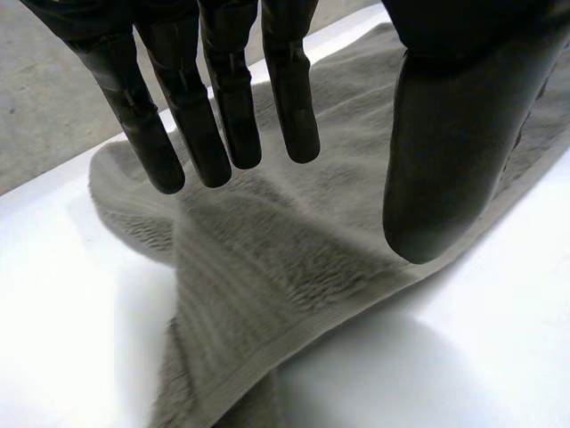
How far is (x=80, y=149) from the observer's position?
1.966 feet

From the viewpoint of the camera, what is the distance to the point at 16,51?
0.518 meters

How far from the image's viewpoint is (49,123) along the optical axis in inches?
22.19

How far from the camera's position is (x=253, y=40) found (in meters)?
0.759

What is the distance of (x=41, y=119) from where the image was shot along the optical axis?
55.6 cm

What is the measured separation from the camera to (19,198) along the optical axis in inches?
19.88

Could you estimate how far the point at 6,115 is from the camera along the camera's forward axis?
528 mm

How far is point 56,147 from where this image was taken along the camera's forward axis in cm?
57.8
